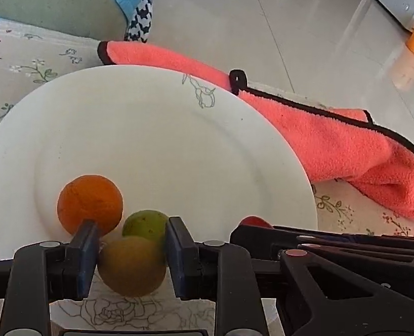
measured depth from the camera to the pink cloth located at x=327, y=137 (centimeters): 28.9
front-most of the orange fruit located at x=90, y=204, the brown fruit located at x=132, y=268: brown fruit
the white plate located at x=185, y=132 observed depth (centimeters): 27.0
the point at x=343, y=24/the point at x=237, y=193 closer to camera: point at x=237, y=193
